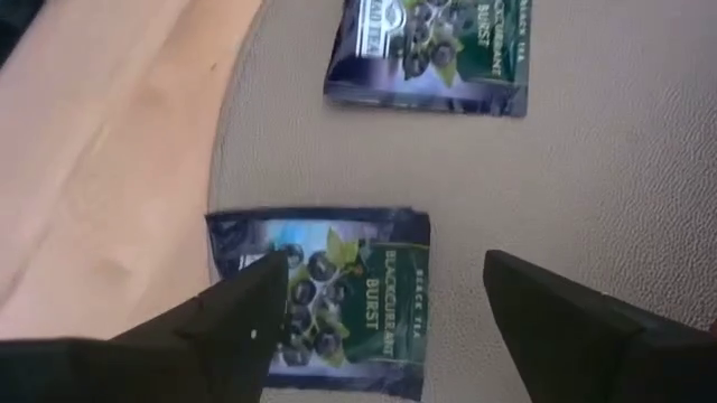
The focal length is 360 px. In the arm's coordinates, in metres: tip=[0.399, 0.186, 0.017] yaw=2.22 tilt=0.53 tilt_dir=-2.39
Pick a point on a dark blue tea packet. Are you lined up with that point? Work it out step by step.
Dark blue tea packet: at (336, 302)
Where the gripper would land: (389, 265)
Error right in the image ≈ -0.017 m
Error up in the image ≈ -0.013 m
Image right, in the arm's axes = (cos(yaw), sin(yaw)) = (cos(2.22), sin(2.22)) = (-0.605, 0.797)
Image up, in the arm's axes = (-sin(yaw), cos(yaw)) = (-0.797, -0.605)
Move = error right * image right + error up * image up = -0.017 * (-0.605, 0.797) + (-0.013) * (-0.797, -0.605) = (0.021, -0.006) m
New position = tip + move = (0.399, 0.186) + (0.021, -0.006) = (0.420, 0.180) m
Length of the move = sqrt(0.021^2 + (-0.006)^2) = 0.022 m
Lined up (within 0.02 m)? 0.022 >= 0.02, so no
